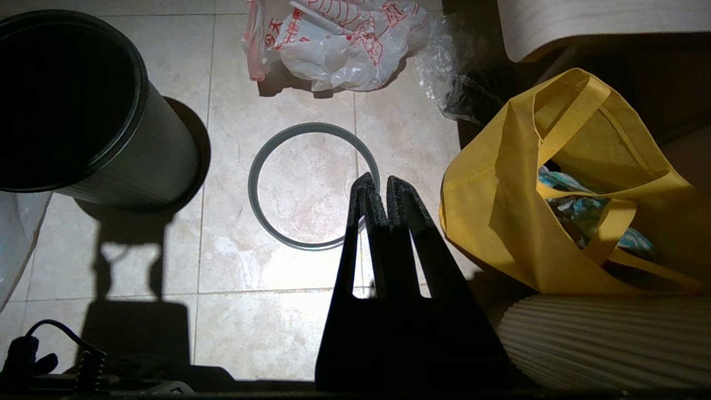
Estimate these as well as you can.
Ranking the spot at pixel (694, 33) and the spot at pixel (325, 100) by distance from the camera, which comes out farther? The spot at pixel (325, 100).
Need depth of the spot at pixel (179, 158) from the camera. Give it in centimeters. 62.7cm.
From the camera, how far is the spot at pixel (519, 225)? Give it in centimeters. 56.0cm.
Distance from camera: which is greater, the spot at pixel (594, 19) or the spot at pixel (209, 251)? The spot at pixel (209, 251).
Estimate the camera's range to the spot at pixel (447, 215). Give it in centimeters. 72.1cm.
